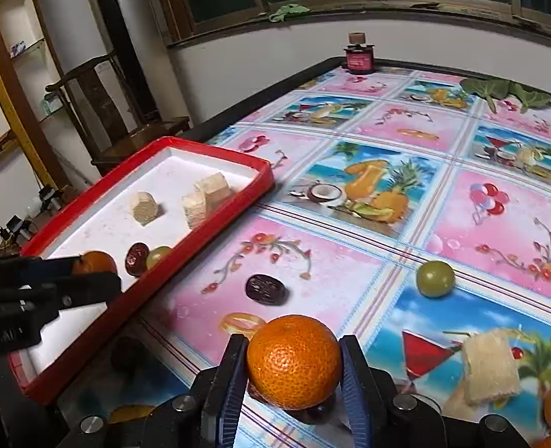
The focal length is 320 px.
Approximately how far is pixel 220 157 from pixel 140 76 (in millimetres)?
1670

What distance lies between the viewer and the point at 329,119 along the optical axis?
0.419 meters

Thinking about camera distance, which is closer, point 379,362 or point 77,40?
point 379,362

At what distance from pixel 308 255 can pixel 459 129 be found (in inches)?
10.96

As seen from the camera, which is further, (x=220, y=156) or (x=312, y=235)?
(x=220, y=156)

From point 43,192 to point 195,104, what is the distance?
1.174 metres

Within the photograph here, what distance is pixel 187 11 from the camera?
66.48 inches

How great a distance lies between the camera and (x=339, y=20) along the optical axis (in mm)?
1196

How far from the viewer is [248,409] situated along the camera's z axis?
154 millimetres

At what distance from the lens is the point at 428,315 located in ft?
0.568

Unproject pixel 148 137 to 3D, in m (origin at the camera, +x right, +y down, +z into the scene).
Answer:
(-0.646, -0.454, 1.481)

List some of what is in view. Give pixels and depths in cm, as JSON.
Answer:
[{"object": "small pink jar", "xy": [358, 57], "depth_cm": 56.0}, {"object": "bright tangerine", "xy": [293, 361], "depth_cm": 9.6}, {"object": "dark date", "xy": [265, 289], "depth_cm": 20.1}, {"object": "pale block", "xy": [487, 366], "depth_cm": 11.6}]

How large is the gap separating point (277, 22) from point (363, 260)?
156.3cm

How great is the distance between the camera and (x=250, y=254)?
9.85 inches

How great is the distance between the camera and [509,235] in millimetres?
202

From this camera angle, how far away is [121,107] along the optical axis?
5.385ft

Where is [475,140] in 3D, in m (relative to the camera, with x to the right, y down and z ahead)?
(0.238, -0.109, 0.316)

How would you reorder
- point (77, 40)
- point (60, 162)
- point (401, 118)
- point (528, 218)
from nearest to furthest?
point (528, 218)
point (401, 118)
point (77, 40)
point (60, 162)
